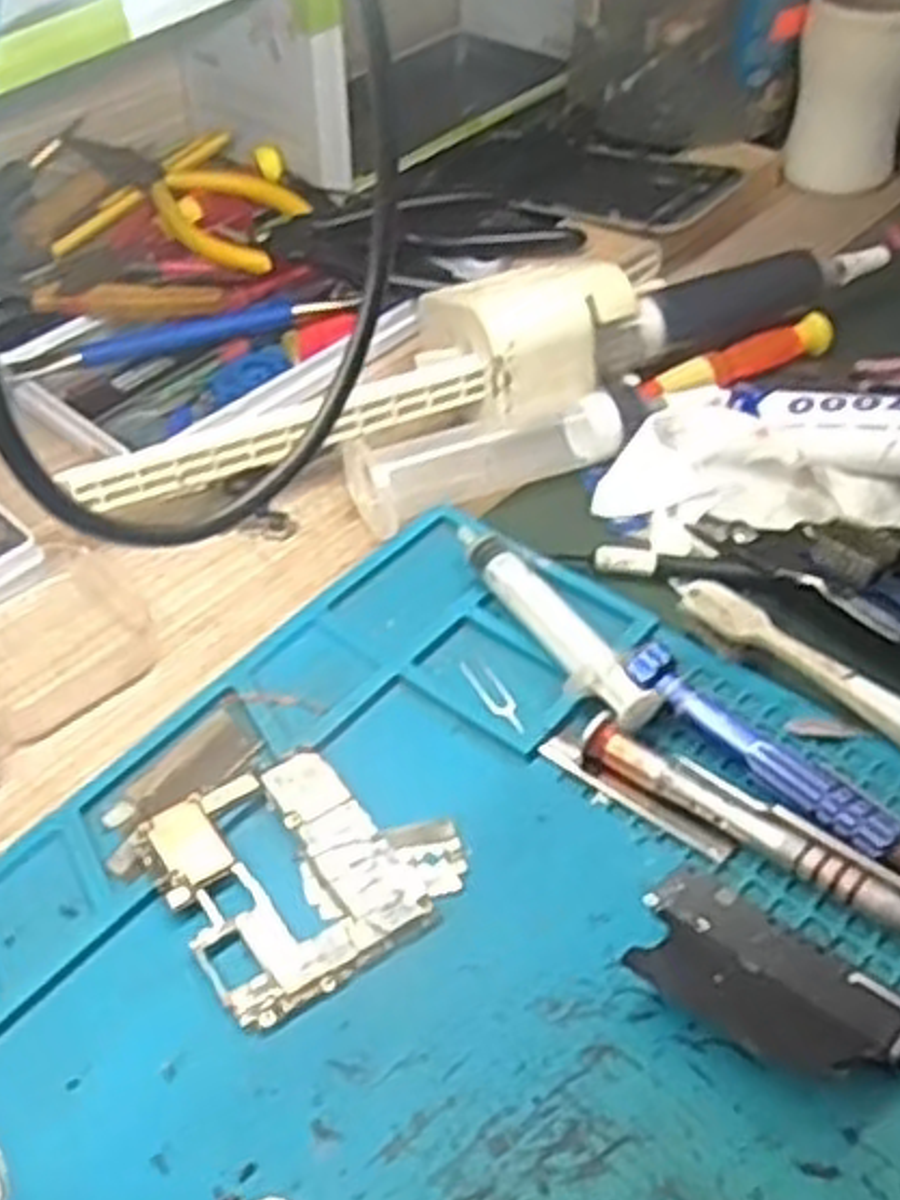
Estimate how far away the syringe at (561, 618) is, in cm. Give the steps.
Opposite edges: (459, 531), (649, 721)
Actual span parallel to the image plane ≈ 8.2 cm
Apparent span = sqrt((649 - 459)^2 + (721 - 531)^2) = 269 px
Focal length ≈ 1200 px
Depth = focal length * actual span / apparent span = 1200 * 8.2 / 269 = 36.6 cm
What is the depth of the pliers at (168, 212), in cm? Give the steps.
Opposite edges: (53, 244), (275, 268)
Actual span parallel to the image plane ≈ 10.1 cm
Apparent span = sqrt((275 - 53)^2 + (268 - 244)^2) = 223 px
Depth = focal length * actual span / apparent span = 1200 * 10.1 / 223 = 54.3 cm
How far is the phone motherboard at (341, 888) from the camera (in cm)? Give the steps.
Opposite edges: (201, 971), (455, 826)
Actual span parallel to the image plane ≈ 7.7 cm
Apparent span = sqrt((455 - 201)^2 + (971 - 826)^2) = 292 px
Depth = focal length * actual span / apparent span = 1200 * 7.7 / 292 = 31.6 cm
